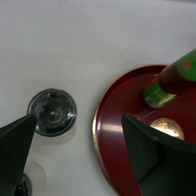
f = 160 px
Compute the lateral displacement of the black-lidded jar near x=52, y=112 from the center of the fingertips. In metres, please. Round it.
left: 0.04 m
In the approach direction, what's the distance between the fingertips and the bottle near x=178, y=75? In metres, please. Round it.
approx. 0.09 m
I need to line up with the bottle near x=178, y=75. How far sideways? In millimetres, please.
right: 139 mm
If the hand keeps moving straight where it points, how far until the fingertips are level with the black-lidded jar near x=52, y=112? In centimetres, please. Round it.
approx. 4 cm
